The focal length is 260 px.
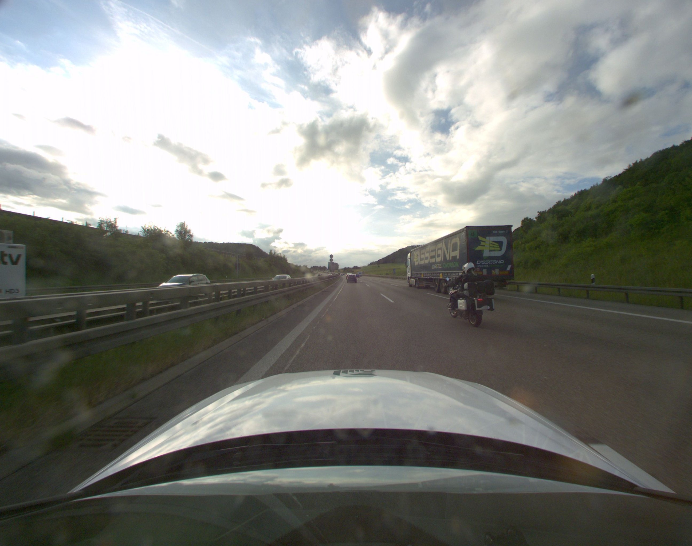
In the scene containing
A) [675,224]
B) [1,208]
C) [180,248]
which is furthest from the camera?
[180,248]

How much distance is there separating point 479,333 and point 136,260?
36765 millimetres

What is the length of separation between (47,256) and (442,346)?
58.1 feet

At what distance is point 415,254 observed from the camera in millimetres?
25829

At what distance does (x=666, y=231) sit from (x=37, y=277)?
1519 inches

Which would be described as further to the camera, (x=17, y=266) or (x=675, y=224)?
(x=675, y=224)

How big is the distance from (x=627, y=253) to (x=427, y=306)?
1921 centimetres

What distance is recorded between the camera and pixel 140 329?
3.99m

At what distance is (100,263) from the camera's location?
26.0m

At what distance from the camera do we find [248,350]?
524 centimetres

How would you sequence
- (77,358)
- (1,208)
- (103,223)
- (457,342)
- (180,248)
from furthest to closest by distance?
(180,248), (103,223), (1,208), (457,342), (77,358)

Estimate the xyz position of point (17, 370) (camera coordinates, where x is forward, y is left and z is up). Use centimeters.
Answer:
(246, 318, -93)

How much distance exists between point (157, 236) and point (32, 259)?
34.7 metres

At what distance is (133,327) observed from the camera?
12.4 feet

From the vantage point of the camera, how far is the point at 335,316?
9386 millimetres

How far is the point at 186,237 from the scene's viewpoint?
4908cm

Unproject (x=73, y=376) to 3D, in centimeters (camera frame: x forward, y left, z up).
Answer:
(299, 320, -120)

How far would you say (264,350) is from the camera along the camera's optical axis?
206 inches

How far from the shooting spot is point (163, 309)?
6.69m

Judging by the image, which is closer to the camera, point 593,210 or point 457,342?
point 457,342

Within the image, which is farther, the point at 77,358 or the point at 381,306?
the point at 381,306

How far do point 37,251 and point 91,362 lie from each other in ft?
46.3

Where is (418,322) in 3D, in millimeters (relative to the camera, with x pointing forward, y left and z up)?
(8122, -2133, -1568)
